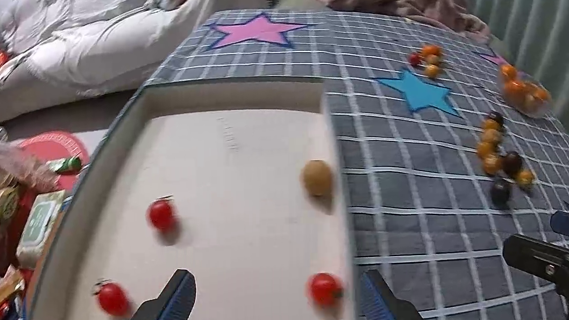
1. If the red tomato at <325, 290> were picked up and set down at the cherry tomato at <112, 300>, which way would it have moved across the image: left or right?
left
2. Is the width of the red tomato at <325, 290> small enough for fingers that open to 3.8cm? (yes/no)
Yes.
